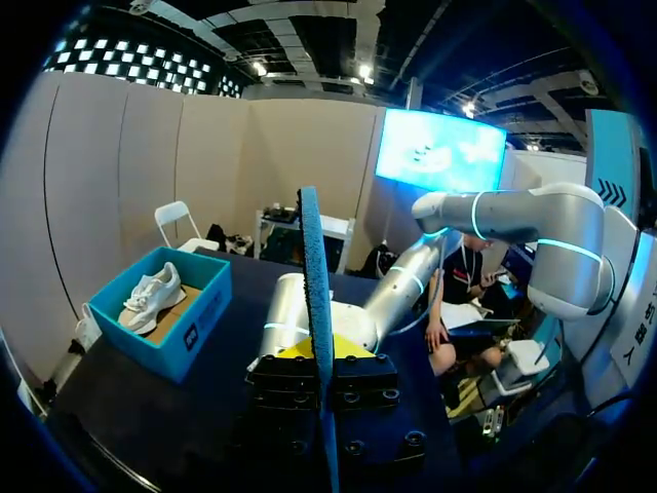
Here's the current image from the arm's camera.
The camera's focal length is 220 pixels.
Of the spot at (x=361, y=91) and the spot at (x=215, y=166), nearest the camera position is the spot at (x=215, y=166).
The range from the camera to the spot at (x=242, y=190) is 2.40 metres.
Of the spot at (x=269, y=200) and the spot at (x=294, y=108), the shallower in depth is the spot at (x=294, y=108).
